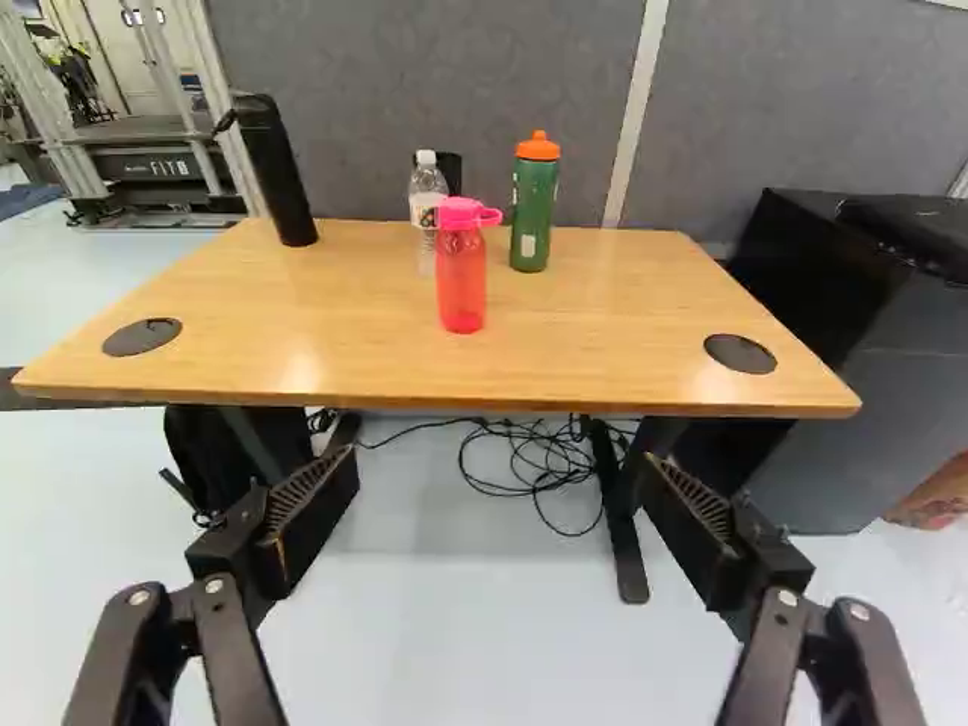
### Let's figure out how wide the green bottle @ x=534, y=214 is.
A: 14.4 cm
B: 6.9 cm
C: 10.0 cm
B

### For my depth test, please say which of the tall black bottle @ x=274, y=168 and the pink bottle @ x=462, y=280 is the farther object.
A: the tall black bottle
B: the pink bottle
A

